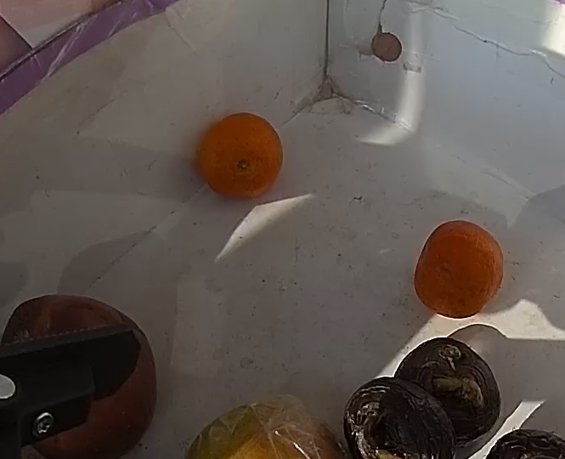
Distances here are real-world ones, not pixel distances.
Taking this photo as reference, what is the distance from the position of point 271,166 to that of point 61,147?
0.10 meters

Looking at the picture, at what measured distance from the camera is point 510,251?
0.23 metres

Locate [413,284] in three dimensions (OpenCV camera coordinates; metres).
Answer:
(0.058, 0.024, 0.226)

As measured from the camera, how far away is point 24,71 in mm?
181

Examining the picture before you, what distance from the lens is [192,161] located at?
0.27m

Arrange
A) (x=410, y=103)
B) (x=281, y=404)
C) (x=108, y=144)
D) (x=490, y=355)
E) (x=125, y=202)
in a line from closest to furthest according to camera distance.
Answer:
(x=281, y=404)
(x=490, y=355)
(x=108, y=144)
(x=125, y=202)
(x=410, y=103)

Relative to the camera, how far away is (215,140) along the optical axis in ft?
0.82

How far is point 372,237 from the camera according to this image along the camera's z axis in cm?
24.6

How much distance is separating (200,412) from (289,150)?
0.491ft

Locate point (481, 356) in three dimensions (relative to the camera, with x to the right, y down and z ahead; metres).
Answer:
(0.081, 0.051, 0.199)

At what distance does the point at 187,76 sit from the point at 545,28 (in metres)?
0.16

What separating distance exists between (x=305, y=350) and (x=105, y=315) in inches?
3.27

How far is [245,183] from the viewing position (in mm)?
253

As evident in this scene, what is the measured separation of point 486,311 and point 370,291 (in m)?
0.05

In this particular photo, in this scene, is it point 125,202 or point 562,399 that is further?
point 125,202

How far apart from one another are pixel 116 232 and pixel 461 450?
18.7 centimetres

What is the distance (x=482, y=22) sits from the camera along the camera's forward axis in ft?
0.72

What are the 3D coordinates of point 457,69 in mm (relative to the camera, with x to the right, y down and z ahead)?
(82, -83, 245)

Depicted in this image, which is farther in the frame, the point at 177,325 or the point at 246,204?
the point at 246,204

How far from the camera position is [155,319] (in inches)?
9.20

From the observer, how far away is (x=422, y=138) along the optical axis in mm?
282

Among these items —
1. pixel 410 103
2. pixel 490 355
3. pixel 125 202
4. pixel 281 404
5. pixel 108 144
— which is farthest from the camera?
pixel 410 103

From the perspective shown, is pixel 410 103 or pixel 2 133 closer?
pixel 2 133
